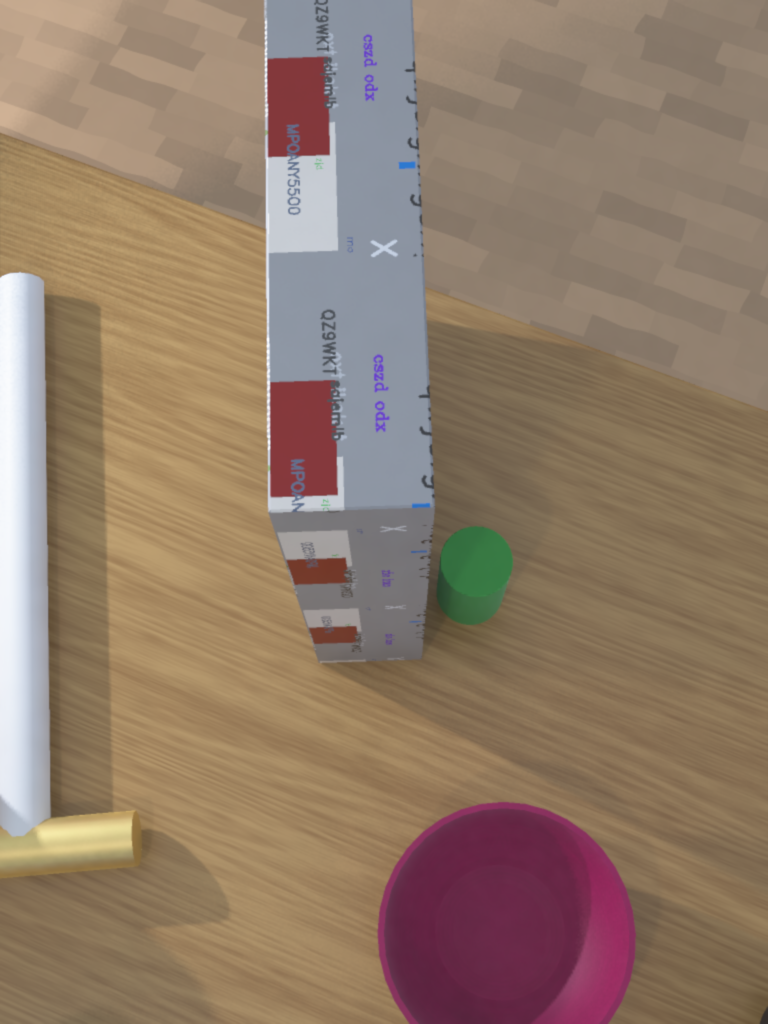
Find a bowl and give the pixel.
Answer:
[506,922]

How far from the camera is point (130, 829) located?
0.645 m

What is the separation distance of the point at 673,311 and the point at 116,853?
100.9 centimetres

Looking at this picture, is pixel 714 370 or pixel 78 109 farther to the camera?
pixel 78 109

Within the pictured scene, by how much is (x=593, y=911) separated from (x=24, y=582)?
0.327m

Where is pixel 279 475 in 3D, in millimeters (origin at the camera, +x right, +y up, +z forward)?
(-34, 12, 430)

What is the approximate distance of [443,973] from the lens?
2.109ft

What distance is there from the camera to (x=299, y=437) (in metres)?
0.434

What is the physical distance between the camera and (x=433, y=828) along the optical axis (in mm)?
624

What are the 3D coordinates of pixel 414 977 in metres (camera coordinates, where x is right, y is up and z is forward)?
(0.014, -0.220, 0.630)

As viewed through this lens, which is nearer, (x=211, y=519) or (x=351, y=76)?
(x=351, y=76)

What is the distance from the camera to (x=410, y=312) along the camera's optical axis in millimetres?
446

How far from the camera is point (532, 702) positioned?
68.6cm

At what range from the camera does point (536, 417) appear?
0.730 m

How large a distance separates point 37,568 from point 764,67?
1.193 m

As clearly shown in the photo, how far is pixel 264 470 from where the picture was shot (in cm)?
72.4

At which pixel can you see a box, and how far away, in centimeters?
(348, 325), 44.5 centimeters

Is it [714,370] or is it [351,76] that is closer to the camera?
[351,76]

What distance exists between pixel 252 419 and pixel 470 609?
0.168 metres
